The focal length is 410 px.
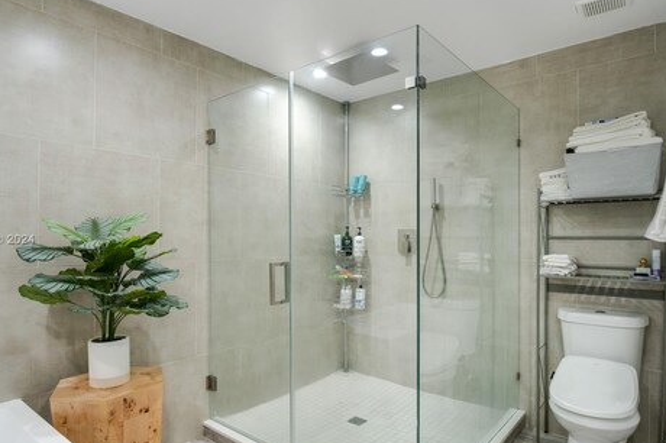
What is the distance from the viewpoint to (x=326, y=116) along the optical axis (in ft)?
7.79

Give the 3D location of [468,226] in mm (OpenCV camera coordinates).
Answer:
(732, 32, 2293)

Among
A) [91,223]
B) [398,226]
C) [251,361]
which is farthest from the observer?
[251,361]

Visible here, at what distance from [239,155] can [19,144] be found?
111cm

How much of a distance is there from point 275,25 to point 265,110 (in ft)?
1.54

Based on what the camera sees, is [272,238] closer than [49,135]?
No

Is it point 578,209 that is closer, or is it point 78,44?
point 78,44

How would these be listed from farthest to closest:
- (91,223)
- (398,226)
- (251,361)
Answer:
(251,361), (398,226), (91,223)

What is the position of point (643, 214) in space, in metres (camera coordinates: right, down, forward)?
(1.73, -0.03, 2.41)

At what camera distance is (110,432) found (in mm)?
1614

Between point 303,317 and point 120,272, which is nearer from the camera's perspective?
point 120,272

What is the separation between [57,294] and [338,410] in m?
1.60

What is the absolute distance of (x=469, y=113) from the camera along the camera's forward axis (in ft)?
7.58

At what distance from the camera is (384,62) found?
6.74 ft

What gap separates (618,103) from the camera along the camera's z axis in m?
2.51

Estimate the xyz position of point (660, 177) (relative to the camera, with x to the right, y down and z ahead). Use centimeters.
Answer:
(172, -23, 228)

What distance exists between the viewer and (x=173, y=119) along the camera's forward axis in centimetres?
244

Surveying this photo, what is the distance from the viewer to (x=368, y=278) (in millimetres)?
2321

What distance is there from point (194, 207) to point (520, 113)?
7.23ft

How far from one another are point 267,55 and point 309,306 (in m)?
1.64

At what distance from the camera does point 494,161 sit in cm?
255

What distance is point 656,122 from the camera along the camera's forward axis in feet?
7.91

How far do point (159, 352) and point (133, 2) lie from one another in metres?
1.88
